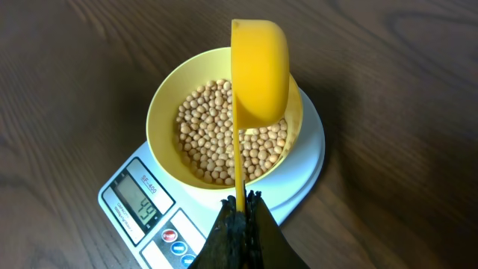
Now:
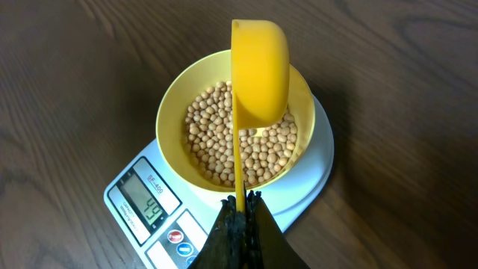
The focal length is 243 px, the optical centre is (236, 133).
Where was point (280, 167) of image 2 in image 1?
[271, 164]
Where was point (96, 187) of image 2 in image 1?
[91, 188]
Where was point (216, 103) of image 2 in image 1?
[207, 102]
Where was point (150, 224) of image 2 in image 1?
[144, 224]
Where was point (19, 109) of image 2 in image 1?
[12, 113]
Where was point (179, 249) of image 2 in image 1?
[173, 248]
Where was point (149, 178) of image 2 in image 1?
[143, 179]
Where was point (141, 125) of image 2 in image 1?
[134, 126]
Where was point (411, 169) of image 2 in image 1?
[402, 163]
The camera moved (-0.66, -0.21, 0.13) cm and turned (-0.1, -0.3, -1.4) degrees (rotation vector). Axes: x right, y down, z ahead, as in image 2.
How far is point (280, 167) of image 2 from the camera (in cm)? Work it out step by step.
Same point in image 1: (271, 164)
Lens distortion: small
Corrected for the turn = (271, 164) rotated by (0.1, 0.3, 1.4) degrees = (272, 164)
Shift in x = 272 − 280 = -8 px, too small to triangulate
Depth by eye ≈ 19.0 cm
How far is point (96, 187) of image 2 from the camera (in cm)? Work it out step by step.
Same point in image 1: (91, 188)
Lens distortion: small
Corrected for the turn = (91, 188) rotated by (0.1, 0.3, 1.4) degrees = (91, 184)
Shift in x = 91 − 96 = -5 px, too small to triangulate
Depth by eye ≈ 26.6 cm
